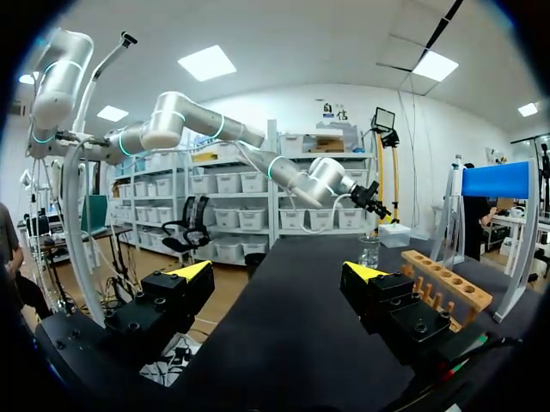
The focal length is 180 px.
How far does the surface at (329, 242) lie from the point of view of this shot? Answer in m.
0.724 m
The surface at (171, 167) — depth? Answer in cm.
224.3 cm
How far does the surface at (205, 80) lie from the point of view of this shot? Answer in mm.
2097 mm
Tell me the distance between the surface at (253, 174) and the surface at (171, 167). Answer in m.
1.278 m
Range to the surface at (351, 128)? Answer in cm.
227.2 cm
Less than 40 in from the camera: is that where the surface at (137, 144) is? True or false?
True
